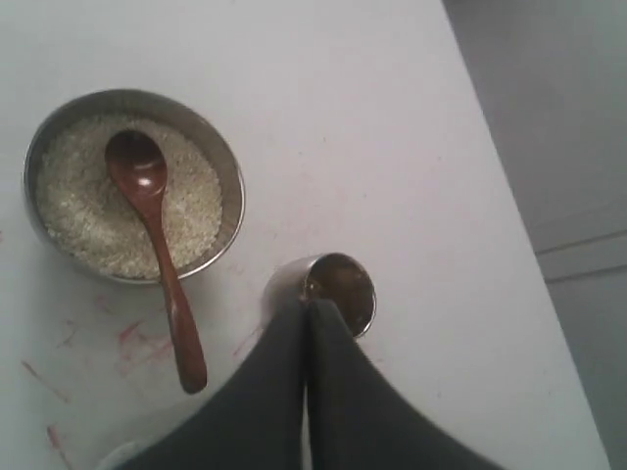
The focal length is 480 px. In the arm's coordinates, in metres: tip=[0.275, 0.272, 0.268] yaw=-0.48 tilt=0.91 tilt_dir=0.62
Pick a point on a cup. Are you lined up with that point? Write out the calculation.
Cup: at (343, 284)
Spot straight below the gripper: (103, 396)
Error right in the picture ≈ 0.166 m
Error up in the picture ≈ 0.091 m
Picture right, in the arm's axes = (cos(yaw), sin(yaw)) = (cos(-0.48), sin(-0.48)) = (0.887, -0.462)
Picture up, in the arm's axes = (-sin(yaw), cos(yaw)) = (0.462, 0.887)
Move = error right * picture right + error up * picture up = 0.166 * (0.887, -0.462) + 0.091 * (0.462, 0.887) = (0.189, 0.004) m
Goal = tip + move = (0.275, 0.272) + (0.189, 0.004) = (0.464, 0.276) m
Length of the move = sqrt(0.189^2 + 0.004^2) = 0.189 m
Lined up (within 0.02 m)? 0.189 >= 0.02, so no
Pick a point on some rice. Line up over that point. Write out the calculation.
Rice: at (83, 210)
Spot straight below the gripper: (103, 396)
Error right in the picture ≈ -0.039 m
Error up in the picture ≈ 0.110 m
Picture right, in the arm's axes = (cos(yaw), sin(yaw)) = (cos(-0.48), sin(-0.48)) = (0.887, -0.462)
Picture up, in the arm's axes = (-sin(yaw), cos(yaw)) = (0.462, 0.887)
Move = error right * picture right + error up * picture up = -0.039 * (0.887, -0.462) + 0.110 * (0.462, 0.887) = (0.016, 0.116) m
Goal = tip + move = (0.275, 0.272) + (0.016, 0.116) = (0.291, 0.388) m
Length of the move = sqrt(0.016^2 + 0.116^2) = 0.117 m
Already lined up (within 0.02 m)? 0.117 >= 0.02, so no
